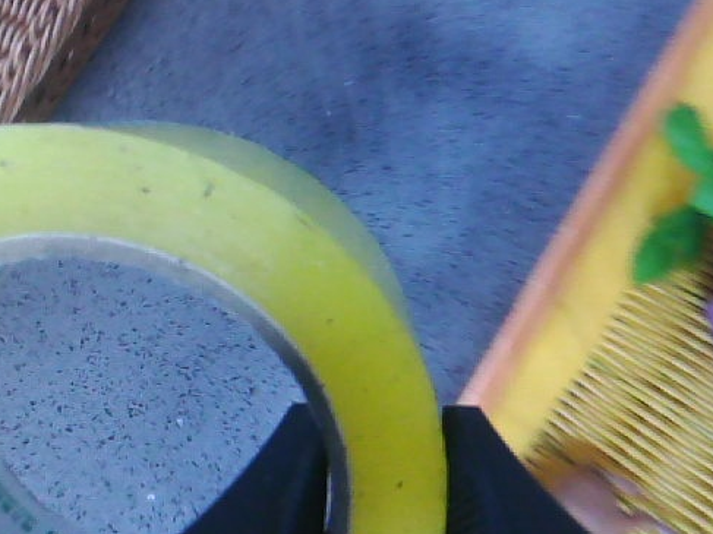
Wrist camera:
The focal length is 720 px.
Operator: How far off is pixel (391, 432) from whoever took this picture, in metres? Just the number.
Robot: 0.095
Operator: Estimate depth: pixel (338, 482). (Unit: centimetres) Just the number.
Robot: 9.5
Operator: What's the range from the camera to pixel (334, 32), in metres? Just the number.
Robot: 0.355
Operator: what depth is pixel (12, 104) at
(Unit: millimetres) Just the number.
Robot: 327
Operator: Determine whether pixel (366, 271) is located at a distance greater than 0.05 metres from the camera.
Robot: yes
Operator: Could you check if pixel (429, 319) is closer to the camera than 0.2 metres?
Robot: no
